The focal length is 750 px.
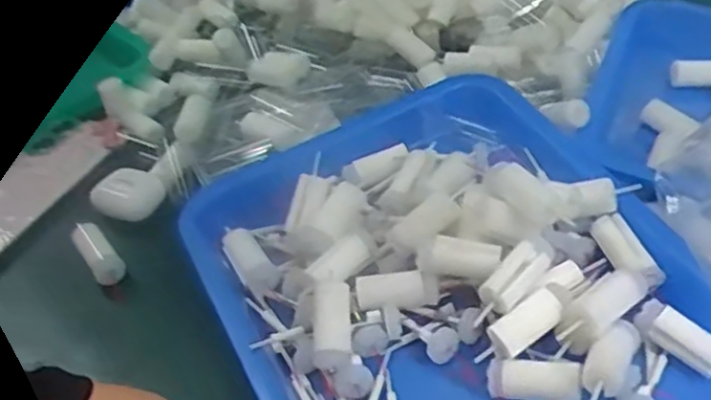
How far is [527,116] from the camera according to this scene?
0.539 metres

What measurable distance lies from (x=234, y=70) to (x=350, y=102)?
107mm

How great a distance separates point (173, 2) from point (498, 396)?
1.553 feet

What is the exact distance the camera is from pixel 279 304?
0.468m

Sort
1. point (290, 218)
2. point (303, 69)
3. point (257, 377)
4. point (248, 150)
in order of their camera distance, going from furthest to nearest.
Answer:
point (303, 69)
point (248, 150)
point (290, 218)
point (257, 377)

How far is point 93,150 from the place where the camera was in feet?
1.945

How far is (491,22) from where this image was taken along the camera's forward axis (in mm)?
621

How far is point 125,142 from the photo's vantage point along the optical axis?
59.6 centimetres

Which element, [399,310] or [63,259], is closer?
[399,310]

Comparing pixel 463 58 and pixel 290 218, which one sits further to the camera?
pixel 463 58

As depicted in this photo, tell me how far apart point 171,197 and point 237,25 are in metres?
0.202

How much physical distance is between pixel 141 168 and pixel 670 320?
0.379m

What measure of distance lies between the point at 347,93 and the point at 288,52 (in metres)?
0.076

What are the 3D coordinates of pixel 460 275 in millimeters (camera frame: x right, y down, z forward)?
(62, 45, 443)

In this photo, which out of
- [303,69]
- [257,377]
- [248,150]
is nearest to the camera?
[257,377]

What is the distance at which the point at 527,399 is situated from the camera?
0.403 m

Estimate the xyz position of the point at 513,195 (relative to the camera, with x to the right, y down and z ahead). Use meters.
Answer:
(0.094, -0.003, 0.446)

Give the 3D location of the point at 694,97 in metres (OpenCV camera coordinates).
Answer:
(0.264, -0.080, 0.582)

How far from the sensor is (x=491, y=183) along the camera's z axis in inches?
17.77

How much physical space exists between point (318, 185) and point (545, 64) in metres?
0.235

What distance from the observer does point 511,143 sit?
54.2 cm

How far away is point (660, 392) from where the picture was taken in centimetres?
40.3

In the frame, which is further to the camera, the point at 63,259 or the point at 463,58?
the point at 463,58
